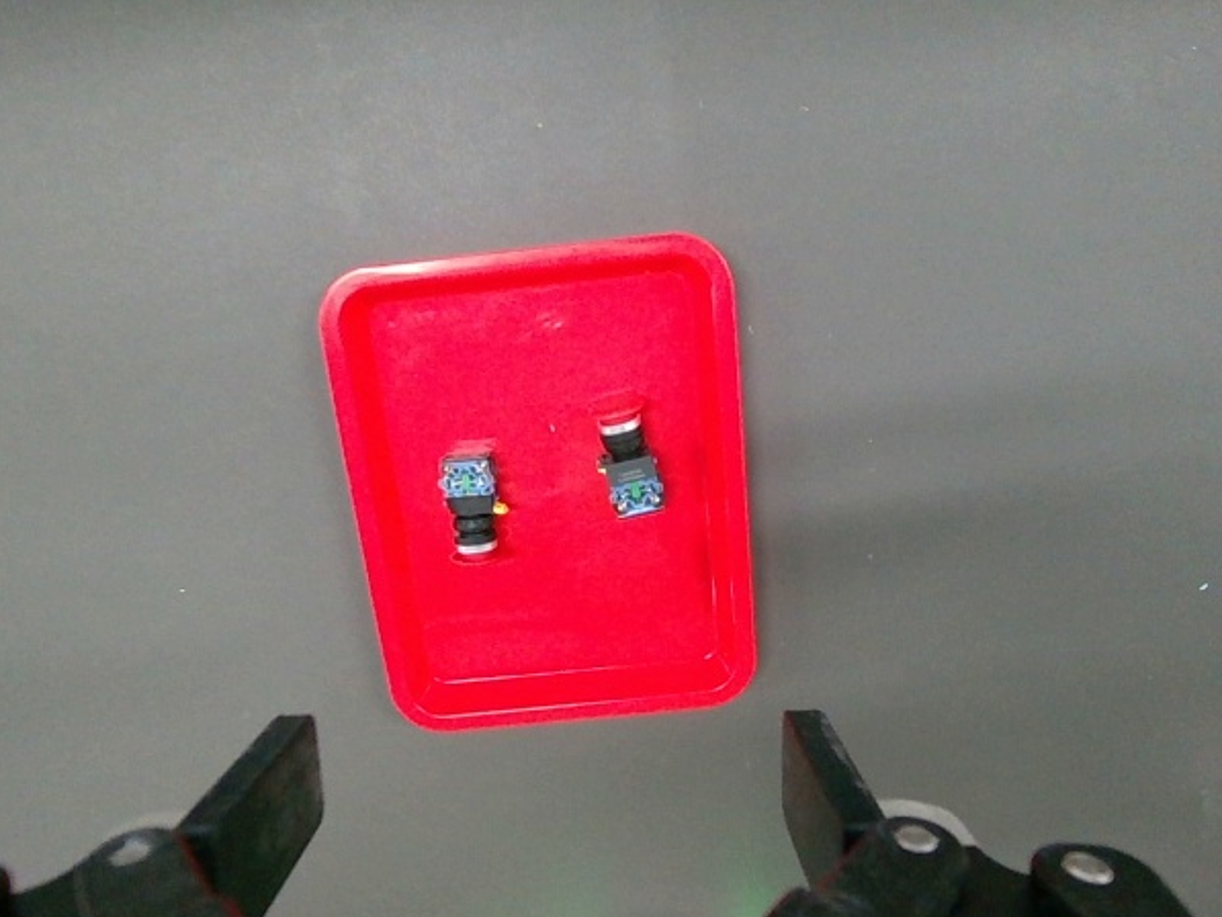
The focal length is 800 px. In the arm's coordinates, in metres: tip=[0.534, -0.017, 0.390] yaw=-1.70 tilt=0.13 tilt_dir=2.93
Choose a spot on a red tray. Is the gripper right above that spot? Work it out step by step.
Red tray: at (594, 615)
Going straight down, the gripper lands at: (595, 429)
Offset right in the picture ≈ -0.004 m
Offset up in the picture ≈ -0.140 m
Picture right, in the arm's axes = (cos(yaw), sin(yaw)) = (cos(-1.70), sin(-1.70)) = (-0.129, -0.992)
Picture up, in the arm's axes = (-sin(yaw), cos(yaw)) = (0.992, -0.129)
Move = offset right × picture right + offset up × picture up = -0.004 × (-0.129, -0.992) + (-0.140) × (0.992, -0.129) = (-0.138, 0.022) m
New position = tip + move = (0.534, -0.017) + (-0.138, 0.022) = (0.396, 0.005) m
Length of the move = √((-0.138)² + 0.022²) = 0.140 m
Lined up (within 0.02 m)? 0.140 ≥ 0.02, so no
